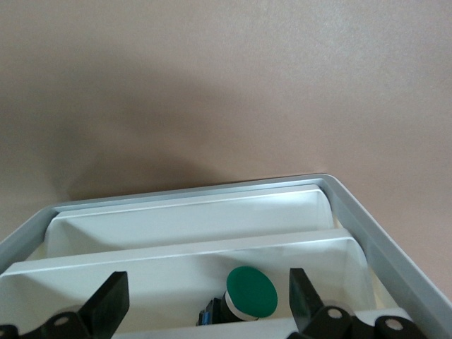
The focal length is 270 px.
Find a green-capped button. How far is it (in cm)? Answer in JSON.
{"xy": [251, 291], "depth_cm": 18.4}
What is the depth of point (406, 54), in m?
0.220
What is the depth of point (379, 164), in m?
0.261
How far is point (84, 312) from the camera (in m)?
0.113
